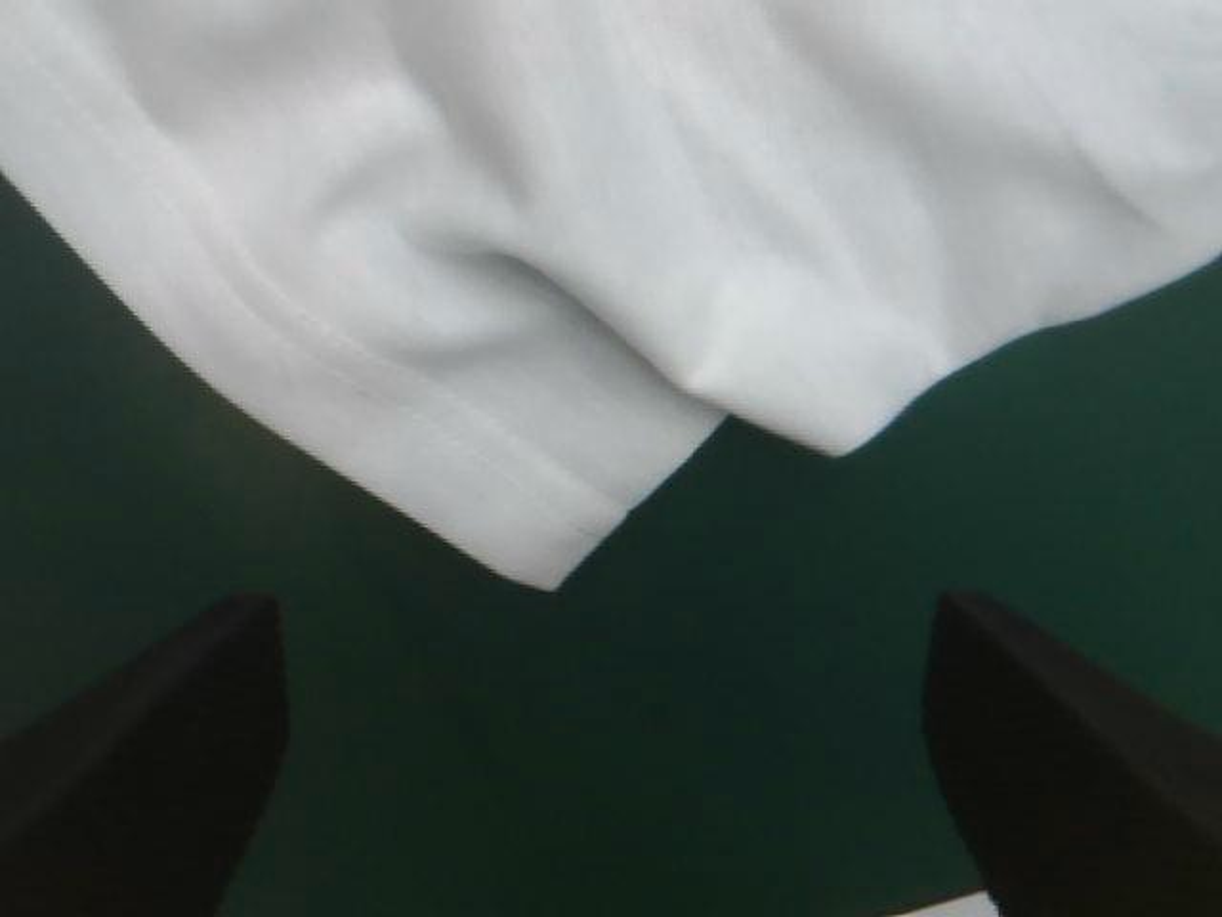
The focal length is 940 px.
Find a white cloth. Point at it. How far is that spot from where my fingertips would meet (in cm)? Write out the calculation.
Where the fingertips would meet: at (616, 659), depth ~ 12.0 cm
White cloth: at (489, 247), depth ~ 14.7 cm
Ahead = object depth - fingertip depth = 14.7 - 12.0 = 2.7 cm
Right of the fingertips ~ -1.9 cm
Down from the fingertips ~ -5.7 cm
Total distance = sqrt(ahead**2 + right**2 + down**2) = sqrt(2.7**2 + (-1.9)**2 + (-5.7)**2) = 6.6 cm
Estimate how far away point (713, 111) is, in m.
0.141
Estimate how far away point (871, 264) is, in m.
0.144
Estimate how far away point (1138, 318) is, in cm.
14.3
